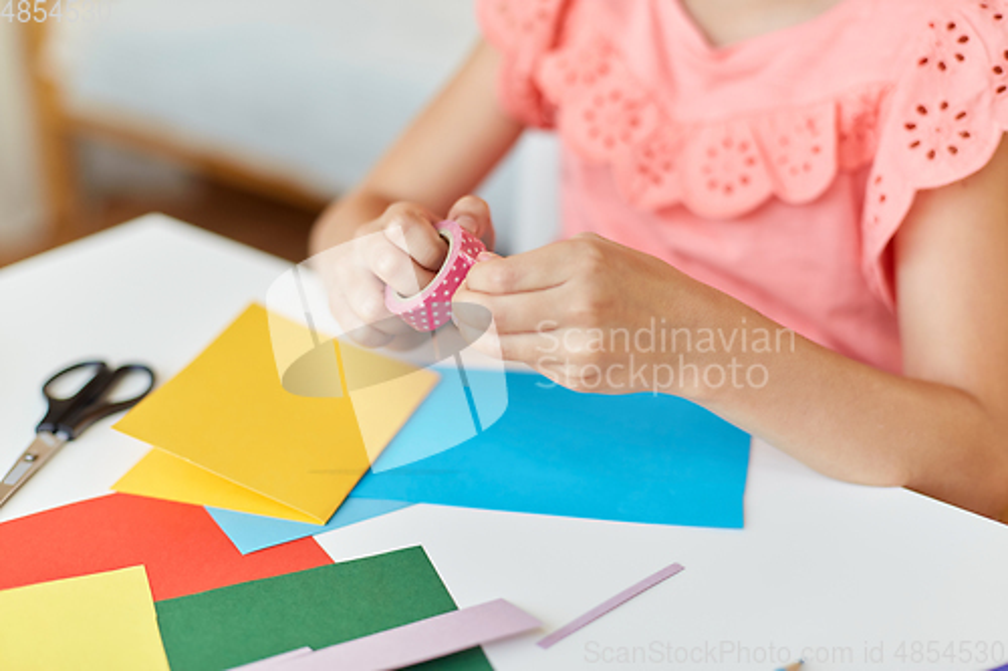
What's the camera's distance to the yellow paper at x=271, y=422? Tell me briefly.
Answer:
The range from the camera to the yellow paper at x=271, y=422 is 25.4in.
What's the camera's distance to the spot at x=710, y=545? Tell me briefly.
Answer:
The range from the camera to the spot at x=710, y=545 is 23.4in.
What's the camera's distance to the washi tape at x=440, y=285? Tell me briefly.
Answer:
The range from the camera to the washi tape at x=440, y=285 is 23.1in.
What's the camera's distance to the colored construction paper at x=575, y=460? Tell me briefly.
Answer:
The range from the camera to the colored construction paper at x=575, y=460 is 25.2in.
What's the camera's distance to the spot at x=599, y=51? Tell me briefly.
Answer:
The range from the camera to the spot at x=599, y=51 is 32.1in.
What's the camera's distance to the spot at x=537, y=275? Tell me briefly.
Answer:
The range from the camera to the spot at x=537, y=275 is 22.4in.
